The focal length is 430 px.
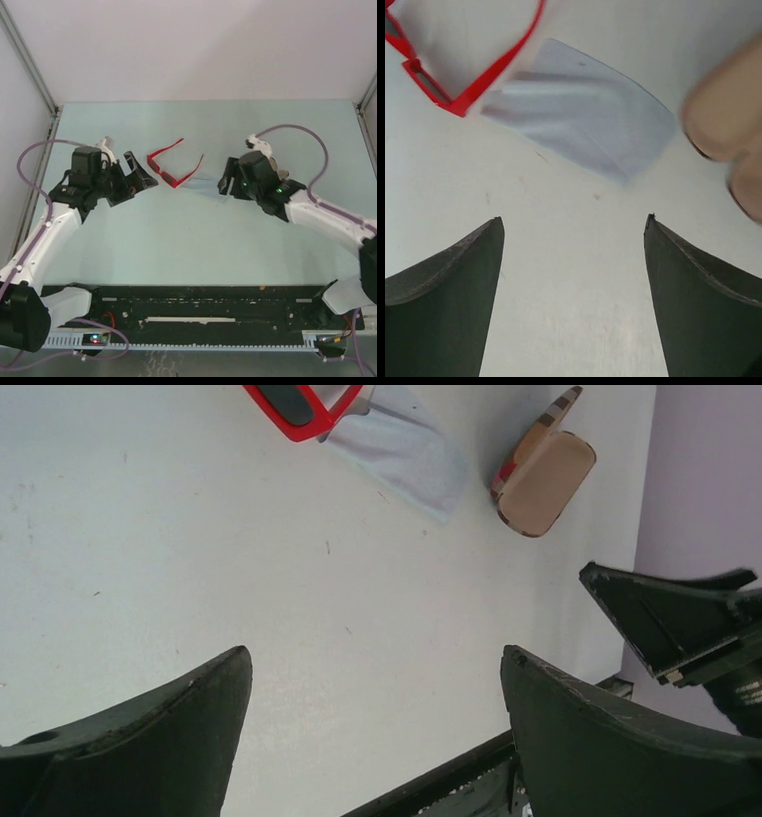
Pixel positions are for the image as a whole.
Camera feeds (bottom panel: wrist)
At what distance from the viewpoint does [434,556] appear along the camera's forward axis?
1.321ft

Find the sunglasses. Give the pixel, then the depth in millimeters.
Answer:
(289, 395), 256 millimeters

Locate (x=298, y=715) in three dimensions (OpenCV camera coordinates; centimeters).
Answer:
(-6.4, 8.9, 33.0)

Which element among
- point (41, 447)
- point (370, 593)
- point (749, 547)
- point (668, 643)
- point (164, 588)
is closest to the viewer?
point (41, 447)

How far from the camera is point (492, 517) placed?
0.451 m

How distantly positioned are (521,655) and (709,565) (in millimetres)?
757

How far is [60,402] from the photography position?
0.209 m

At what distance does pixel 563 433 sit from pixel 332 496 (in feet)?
1.014

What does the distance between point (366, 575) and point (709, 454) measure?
0.667 metres

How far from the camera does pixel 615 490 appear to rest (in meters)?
0.639

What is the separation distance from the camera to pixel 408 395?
353mm

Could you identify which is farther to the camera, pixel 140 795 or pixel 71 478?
pixel 71 478

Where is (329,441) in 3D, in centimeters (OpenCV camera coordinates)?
(-3.7, -11.6, 31.1)

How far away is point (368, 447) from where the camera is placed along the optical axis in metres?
0.334

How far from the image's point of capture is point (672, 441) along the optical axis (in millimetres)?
713

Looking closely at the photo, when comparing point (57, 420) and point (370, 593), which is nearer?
point (57, 420)

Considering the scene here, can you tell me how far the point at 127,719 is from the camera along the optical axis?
83mm

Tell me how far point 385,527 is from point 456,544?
3.72 inches
